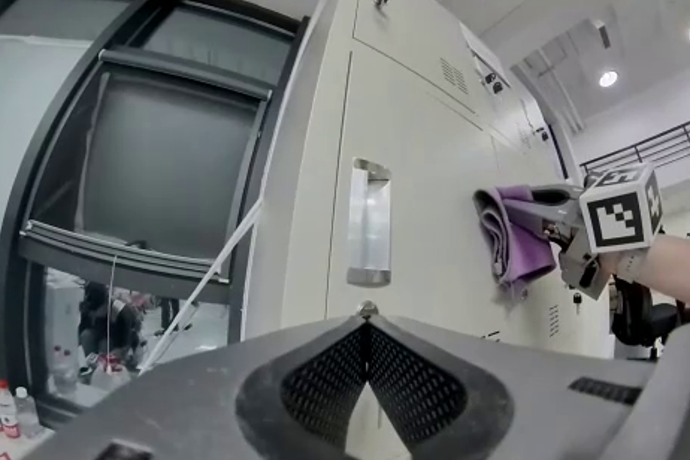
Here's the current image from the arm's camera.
The estimate for the length of the metal handle is 111mm.
The metal handle at (369,220) and the cloth at (521,236) are 228mm apart.
Judging by eye, the cloth is 272mm from the camera.
